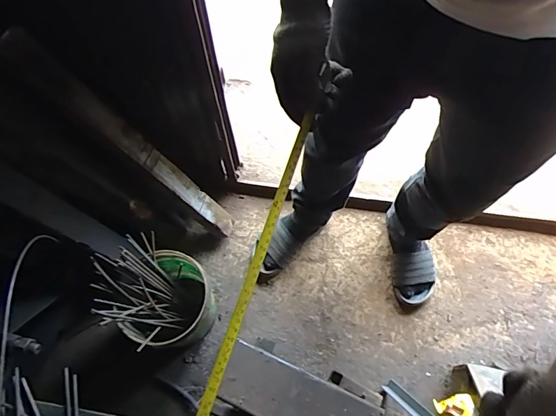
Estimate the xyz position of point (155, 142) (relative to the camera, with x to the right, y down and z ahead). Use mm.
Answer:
(-262, -141, 836)

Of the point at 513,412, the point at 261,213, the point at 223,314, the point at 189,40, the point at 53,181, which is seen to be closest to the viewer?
the point at 513,412

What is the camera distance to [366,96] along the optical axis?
58.0 centimetres

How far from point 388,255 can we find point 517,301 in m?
0.334

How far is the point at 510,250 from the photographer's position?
1023mm

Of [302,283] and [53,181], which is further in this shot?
[302,283]

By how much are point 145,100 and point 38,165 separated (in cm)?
23.2

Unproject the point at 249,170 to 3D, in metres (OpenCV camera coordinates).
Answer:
(-0.085, -0.109, 1.140)

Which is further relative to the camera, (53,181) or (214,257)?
(214,257)

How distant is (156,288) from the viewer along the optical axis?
2.771 ft

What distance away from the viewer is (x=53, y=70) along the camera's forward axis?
672 millimetres

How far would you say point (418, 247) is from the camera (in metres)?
0.971

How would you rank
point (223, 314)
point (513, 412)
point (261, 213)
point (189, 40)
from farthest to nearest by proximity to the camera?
point (261, 213) → point (223, 314) → point (189, 40) → point (513, 412)

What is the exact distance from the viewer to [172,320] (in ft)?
2.778

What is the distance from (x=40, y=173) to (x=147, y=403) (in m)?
0.542

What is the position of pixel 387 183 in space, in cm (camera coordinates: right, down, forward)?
(30.9, -7.0, 110.5)

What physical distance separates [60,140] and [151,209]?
25.6 cm

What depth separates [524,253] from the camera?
1.020m

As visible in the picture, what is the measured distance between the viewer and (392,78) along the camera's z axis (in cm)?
56.7

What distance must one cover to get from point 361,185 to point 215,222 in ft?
1.351

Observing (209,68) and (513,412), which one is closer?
(513,412)

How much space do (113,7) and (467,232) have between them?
3.123ft

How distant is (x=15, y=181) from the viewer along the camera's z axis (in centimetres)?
67.6
